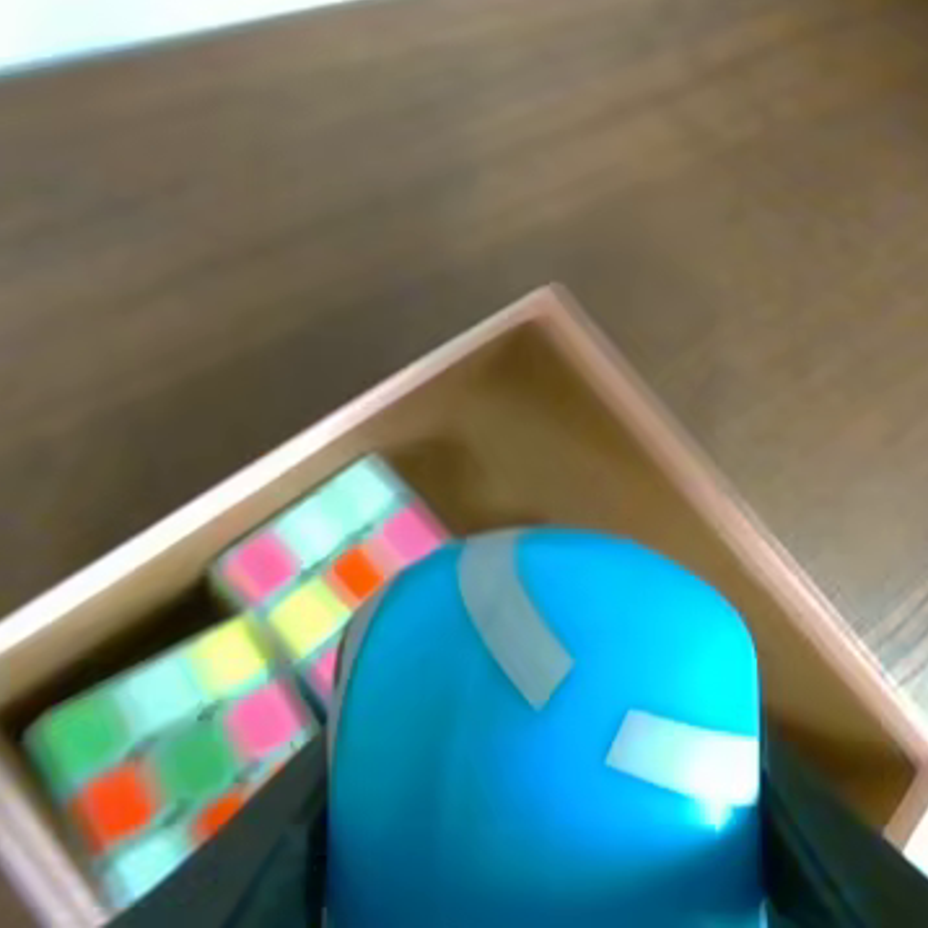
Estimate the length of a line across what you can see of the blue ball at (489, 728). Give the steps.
True size ~ 4.0 cm
Endpoints: (333, 728), (758, 728)
Size in the image = 758 - 333 = 425 px
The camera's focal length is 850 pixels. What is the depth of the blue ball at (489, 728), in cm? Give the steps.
Distance = focal length * true size / size in the image = 850 * 4.0 / 425 = 8.0 cm
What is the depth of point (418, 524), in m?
0.26
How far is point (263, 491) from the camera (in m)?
0.21
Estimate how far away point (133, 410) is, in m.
0.30
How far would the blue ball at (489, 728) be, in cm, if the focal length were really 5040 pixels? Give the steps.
Distance = focal length * true size / size in the image = 5040 * 4.0 / 425 = 47.4 cm
